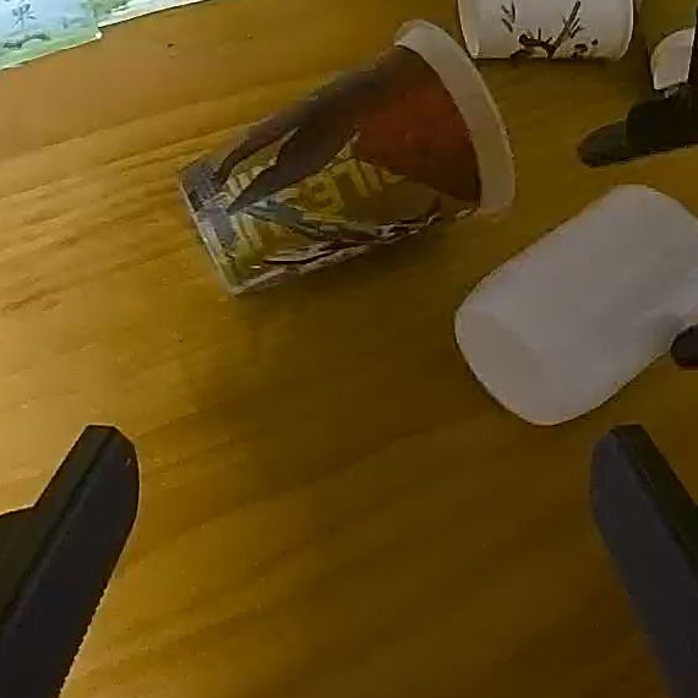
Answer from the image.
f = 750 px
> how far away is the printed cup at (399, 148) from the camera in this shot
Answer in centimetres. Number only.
26.6
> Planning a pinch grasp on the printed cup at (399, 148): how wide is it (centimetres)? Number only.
6.3
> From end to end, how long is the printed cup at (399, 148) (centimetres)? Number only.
11.5
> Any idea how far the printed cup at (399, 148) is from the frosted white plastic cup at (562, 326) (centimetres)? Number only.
8.4
